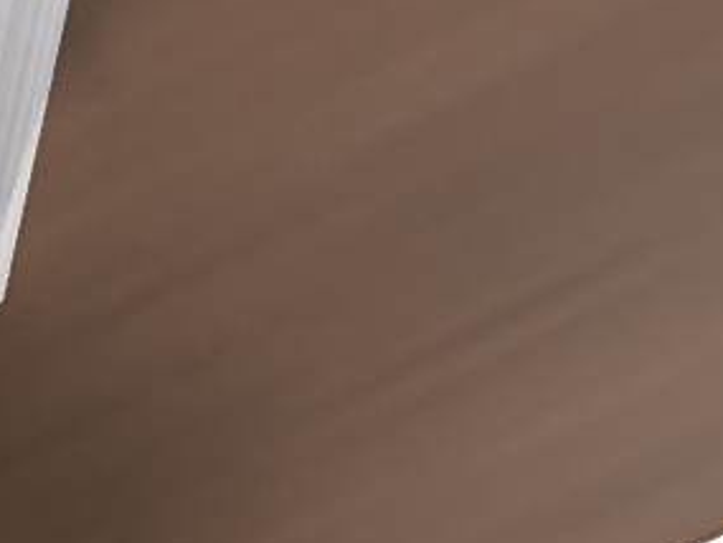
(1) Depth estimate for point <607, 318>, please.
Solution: Approximately 12.4 centimetres.
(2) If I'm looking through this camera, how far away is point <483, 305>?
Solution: About 12.3 centimetres.
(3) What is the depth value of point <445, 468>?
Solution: Estimated at 12.5 centimetres.
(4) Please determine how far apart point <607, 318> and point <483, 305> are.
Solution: About 1.2 centimetres.
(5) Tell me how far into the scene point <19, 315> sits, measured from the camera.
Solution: Estimated at 12.2 centimetres.
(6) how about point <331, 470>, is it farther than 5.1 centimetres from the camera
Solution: Yes.
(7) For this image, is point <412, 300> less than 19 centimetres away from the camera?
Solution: Yes.
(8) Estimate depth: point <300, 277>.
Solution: 12.3 centimetres or so.
